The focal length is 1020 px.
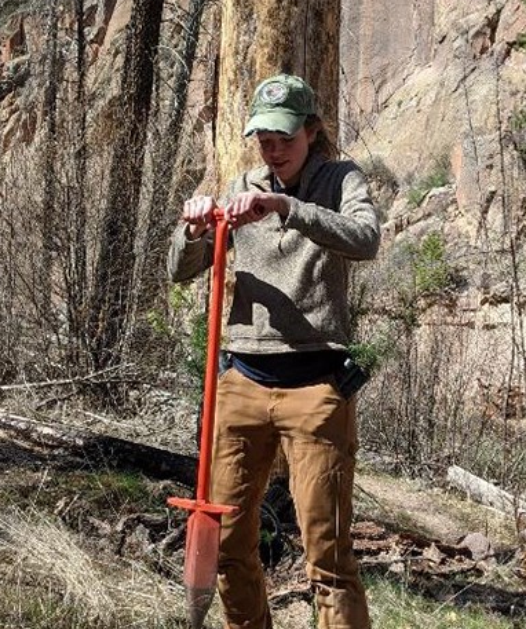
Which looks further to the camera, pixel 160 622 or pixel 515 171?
pixel 515 171

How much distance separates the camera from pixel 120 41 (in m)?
38.0

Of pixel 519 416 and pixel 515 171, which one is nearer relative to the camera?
pixel 519 416

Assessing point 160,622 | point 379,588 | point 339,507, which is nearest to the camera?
point 339,507

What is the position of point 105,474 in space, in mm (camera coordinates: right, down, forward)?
(-843, 854, 5511)

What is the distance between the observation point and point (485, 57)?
31601mm

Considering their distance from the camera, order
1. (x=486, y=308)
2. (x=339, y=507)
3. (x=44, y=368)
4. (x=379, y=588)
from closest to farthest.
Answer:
1. (x=339, y=507)
2. (x=379, y=588)
3. (x=44, y=368)
4. (x=486, y=308)

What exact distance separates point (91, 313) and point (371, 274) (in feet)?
10.7

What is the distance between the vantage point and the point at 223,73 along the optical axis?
195 inches

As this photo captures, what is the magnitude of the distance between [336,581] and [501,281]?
16.5 meters

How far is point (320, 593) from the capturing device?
10.3 feet

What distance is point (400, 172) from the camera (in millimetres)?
32268

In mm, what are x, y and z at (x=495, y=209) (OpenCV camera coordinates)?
(5843, -2636, 25496)

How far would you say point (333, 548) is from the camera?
10.0 ft

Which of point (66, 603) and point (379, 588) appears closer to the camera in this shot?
point (66, 603)

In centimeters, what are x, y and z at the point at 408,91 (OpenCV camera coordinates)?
(532, -818, 3710)

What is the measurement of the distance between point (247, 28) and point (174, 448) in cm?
306

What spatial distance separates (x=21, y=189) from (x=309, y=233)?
6385mm

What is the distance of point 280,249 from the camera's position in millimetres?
3193

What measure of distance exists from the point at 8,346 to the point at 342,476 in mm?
5794

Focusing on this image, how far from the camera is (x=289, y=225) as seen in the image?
2.93 metres

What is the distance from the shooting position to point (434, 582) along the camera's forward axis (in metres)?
5.23

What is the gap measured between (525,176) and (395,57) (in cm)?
1624
